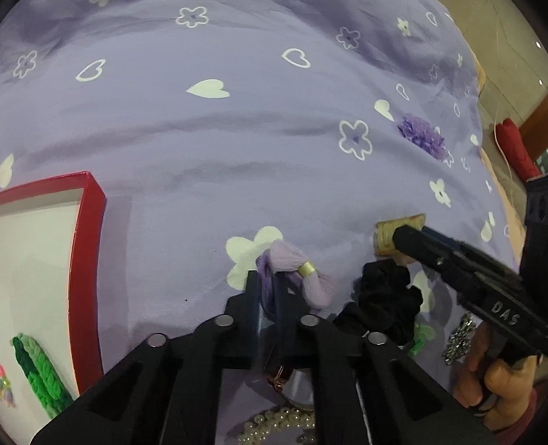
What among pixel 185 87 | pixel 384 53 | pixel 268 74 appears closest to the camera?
pixel 185 87

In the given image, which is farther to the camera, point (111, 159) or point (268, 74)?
point (268, 74)

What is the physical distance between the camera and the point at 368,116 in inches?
9.22

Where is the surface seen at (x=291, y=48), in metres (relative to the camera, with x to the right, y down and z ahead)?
(0.026, -0.232, 0.226)

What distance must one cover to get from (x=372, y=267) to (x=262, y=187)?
0.301ft

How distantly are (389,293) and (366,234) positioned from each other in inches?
2.11

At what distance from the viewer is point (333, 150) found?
0.179 meters

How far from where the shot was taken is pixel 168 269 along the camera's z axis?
11.4cm

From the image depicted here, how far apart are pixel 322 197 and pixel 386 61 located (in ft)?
1.168

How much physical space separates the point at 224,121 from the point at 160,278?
0.123 m

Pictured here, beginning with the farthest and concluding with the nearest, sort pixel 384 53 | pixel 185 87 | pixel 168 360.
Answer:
pixel 384 53 > pixel 185 87 > pixel 168 360

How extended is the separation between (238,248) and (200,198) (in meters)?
0.039

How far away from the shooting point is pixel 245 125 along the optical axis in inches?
6.32

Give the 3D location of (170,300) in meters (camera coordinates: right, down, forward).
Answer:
(-0.057, 0.043, 0.107)

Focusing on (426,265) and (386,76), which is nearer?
(426,265)

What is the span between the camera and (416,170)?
21.4 centimetres

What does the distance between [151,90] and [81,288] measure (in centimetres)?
16.5

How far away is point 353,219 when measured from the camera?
0.523 ft

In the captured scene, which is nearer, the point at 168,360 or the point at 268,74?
the point at 168,360

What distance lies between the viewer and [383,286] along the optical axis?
0.121 metres

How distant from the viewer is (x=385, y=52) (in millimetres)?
274

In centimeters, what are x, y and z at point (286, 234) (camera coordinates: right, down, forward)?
(0.8, 0.8, 14.0)

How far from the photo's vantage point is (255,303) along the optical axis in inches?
3.69
